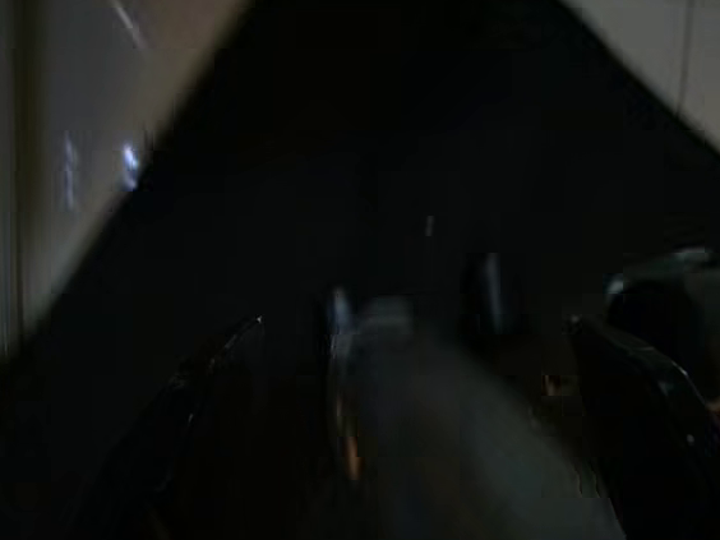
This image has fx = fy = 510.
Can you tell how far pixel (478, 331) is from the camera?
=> It's 0.666 meters away.
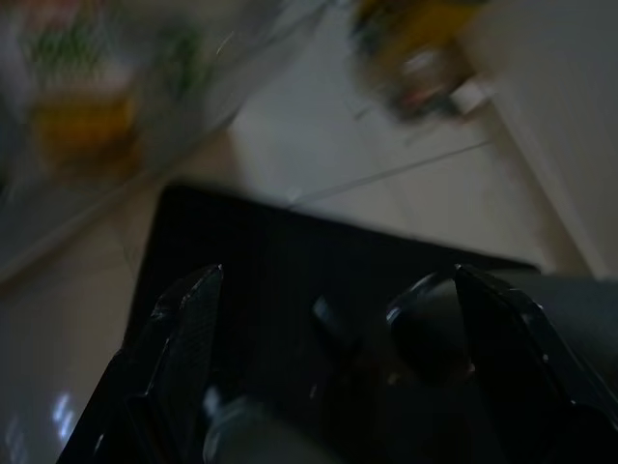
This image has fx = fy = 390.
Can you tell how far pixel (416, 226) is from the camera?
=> It's 0.900 meters away.
